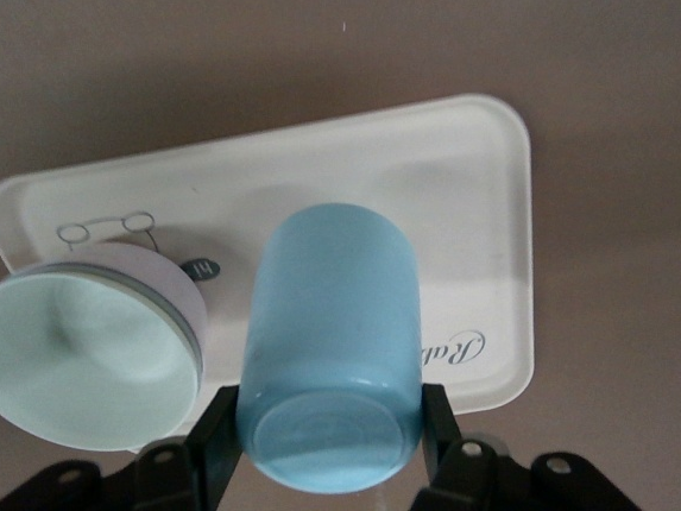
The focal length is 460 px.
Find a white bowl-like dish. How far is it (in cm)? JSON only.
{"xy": [90, 345], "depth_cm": 28.7}
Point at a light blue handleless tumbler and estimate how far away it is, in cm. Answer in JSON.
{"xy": [332, 345], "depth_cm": 13.4}
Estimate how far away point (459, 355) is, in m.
0.315
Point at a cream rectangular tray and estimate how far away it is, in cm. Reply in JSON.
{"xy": [500, 178], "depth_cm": 26.0}
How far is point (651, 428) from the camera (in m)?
0.353
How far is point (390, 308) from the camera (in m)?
0.153
